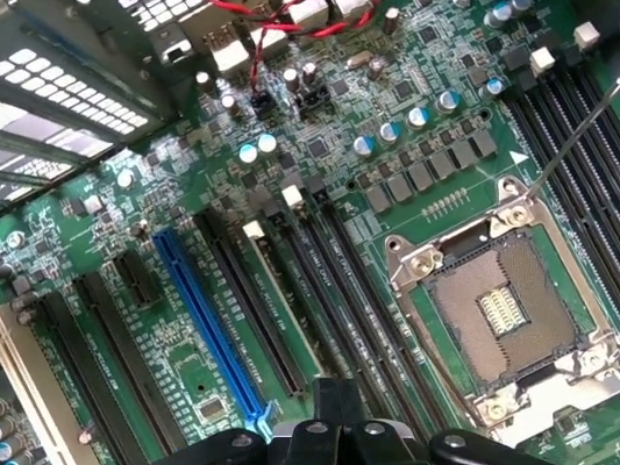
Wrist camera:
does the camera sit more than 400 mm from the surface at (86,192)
No.

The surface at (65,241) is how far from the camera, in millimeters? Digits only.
207

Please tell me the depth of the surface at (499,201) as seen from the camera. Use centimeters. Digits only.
20.1

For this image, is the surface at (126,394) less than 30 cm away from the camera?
Yes.

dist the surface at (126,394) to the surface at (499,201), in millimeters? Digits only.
188

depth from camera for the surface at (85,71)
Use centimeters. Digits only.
13.2

